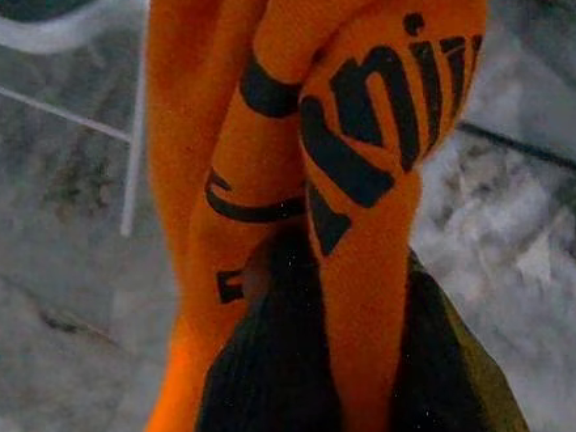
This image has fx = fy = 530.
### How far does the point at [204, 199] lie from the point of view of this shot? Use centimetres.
About 9.3 centimetres from the camera.

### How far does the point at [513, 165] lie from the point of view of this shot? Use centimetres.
About 106.2 centimetres from the camera.

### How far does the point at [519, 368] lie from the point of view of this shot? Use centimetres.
About 79.2 centimetres from the camera.

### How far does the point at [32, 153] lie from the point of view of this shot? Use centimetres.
About 108.2 centimetres from the camera.

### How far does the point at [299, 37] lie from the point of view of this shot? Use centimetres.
About 6.3 centimetres from the camera.

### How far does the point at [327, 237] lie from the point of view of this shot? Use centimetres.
About 6.1 centimetres from the camera.

